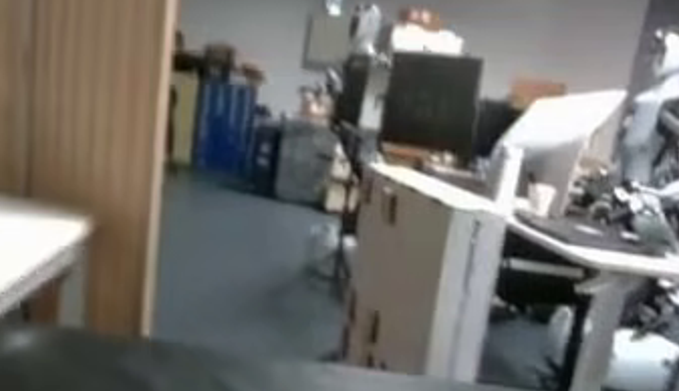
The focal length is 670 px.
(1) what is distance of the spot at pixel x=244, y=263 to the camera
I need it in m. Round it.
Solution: 4.0 m.
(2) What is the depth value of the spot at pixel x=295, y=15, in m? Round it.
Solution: 7.6 m.
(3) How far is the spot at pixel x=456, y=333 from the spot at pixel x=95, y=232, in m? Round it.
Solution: 0.7 m.
